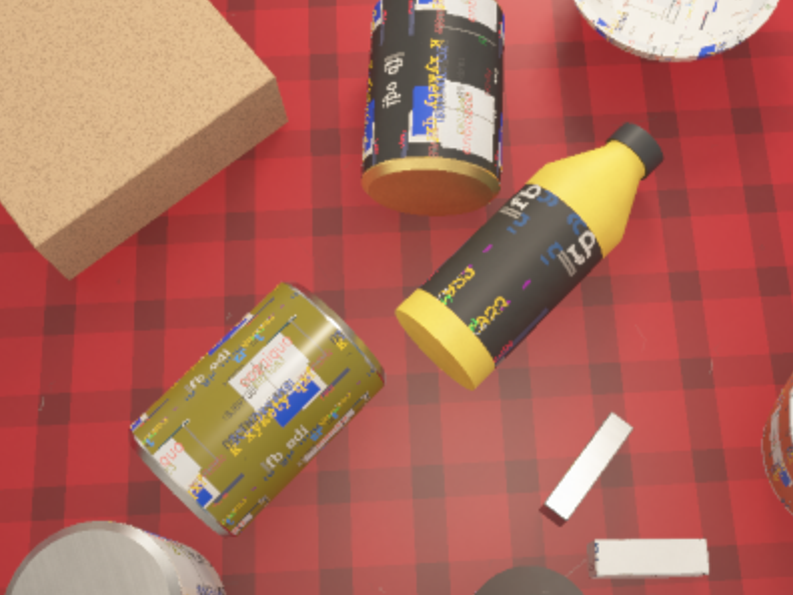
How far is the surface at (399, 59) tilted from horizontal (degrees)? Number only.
31

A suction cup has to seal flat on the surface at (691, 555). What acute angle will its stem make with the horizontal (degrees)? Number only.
90

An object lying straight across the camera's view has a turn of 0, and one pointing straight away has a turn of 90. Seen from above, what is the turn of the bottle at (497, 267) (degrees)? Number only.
45

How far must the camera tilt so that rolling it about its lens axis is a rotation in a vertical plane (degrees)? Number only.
73

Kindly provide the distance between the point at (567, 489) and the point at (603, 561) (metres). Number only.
0.04

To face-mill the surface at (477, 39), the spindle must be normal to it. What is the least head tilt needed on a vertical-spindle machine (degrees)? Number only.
37

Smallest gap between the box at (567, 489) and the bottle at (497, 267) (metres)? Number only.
0.06

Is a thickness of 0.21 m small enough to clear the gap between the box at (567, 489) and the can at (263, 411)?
nope

